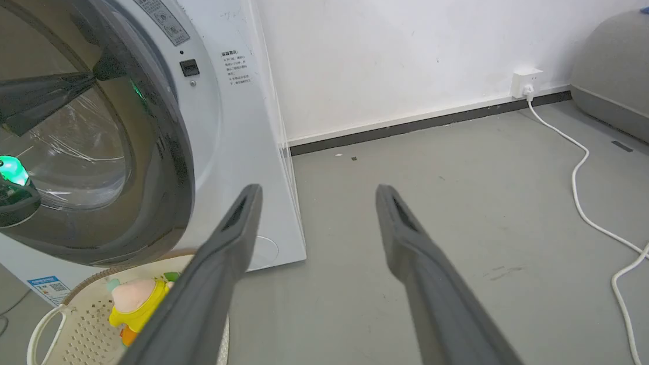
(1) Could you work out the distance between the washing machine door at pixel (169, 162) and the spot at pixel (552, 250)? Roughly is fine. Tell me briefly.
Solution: Around 77 cm, point to point.
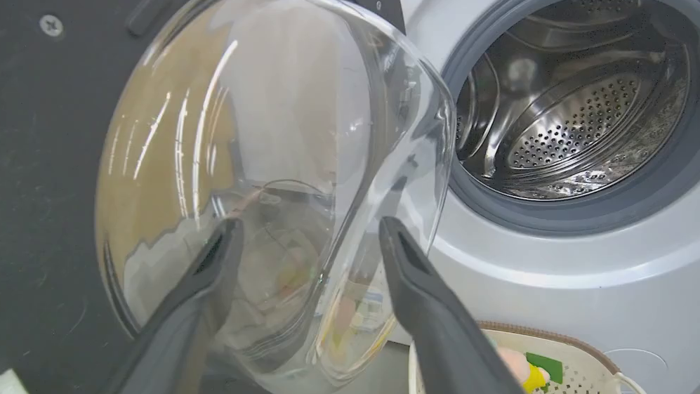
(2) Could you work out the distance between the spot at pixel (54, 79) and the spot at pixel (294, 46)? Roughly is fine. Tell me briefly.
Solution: Around 12 cm, point to point.
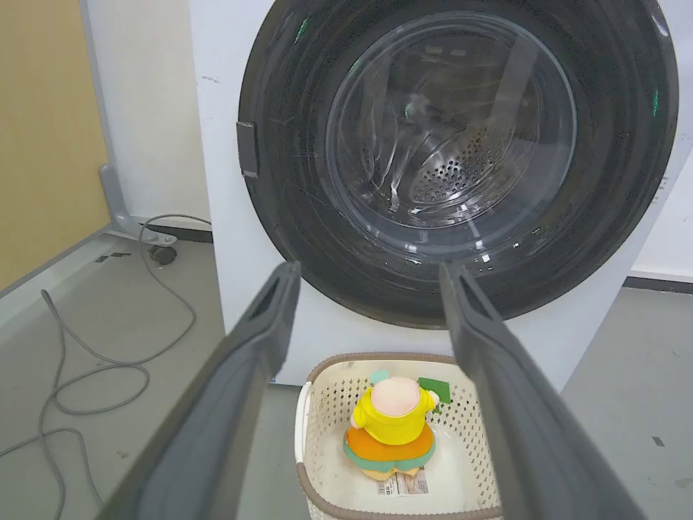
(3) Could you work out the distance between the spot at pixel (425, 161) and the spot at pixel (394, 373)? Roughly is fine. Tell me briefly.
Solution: Around 34 cm, point to point.
